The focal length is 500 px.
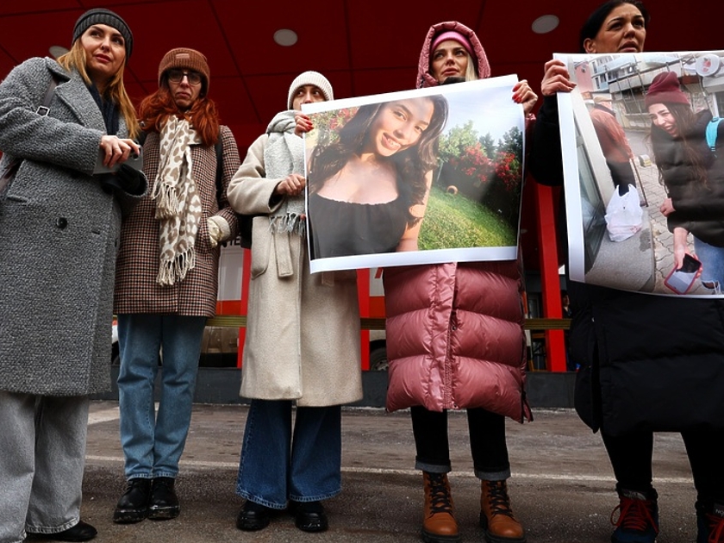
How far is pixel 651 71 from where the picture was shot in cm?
144

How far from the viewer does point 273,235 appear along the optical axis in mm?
1736

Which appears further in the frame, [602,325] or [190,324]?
[190,324]

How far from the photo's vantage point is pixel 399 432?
4.07 m

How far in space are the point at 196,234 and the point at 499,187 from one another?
1.08 m

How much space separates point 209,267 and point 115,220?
0.37m

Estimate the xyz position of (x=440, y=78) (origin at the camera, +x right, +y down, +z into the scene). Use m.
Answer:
(0.30, -0.73, 1.90)

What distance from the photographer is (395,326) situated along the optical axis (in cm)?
164

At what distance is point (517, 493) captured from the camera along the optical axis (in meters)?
2.13

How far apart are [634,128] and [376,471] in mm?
1954

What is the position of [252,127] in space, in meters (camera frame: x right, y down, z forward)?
(-1.46, -1.94, 6.64)

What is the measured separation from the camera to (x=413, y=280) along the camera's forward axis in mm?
1625

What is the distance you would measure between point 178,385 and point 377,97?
1237 mm

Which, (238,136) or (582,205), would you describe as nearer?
(582,205)

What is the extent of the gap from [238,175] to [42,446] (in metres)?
1.09

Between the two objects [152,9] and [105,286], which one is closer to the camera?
[105,286]

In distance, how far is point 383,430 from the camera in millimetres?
4181

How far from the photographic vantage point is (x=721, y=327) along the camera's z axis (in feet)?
4.25

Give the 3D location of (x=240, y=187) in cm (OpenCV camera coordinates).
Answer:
(-44, -30, 179)

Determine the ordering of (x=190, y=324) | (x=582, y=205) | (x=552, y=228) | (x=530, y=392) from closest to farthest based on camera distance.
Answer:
1. (x=582, y=205)
2. (x=190, y=324)
3. (x=530, y=392)
4. (x=552, y=228)

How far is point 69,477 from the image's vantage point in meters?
1.49

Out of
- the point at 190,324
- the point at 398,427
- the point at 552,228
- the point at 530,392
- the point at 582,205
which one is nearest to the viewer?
the point at 582,205

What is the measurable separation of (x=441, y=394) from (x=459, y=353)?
0.13 meters
